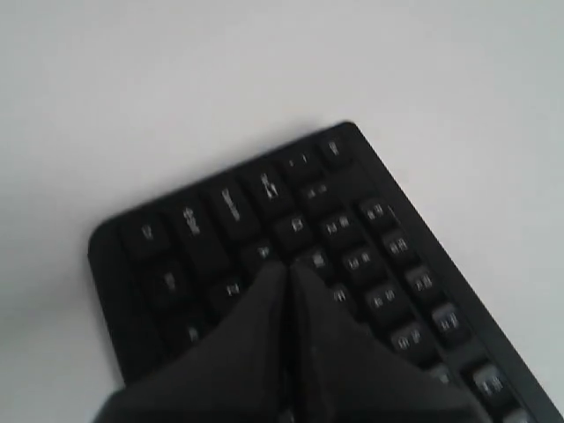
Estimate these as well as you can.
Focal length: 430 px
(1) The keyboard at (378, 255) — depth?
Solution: 7.5 in
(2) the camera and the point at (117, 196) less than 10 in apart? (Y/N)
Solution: Y
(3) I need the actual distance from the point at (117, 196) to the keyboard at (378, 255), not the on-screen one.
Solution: 5.0 in
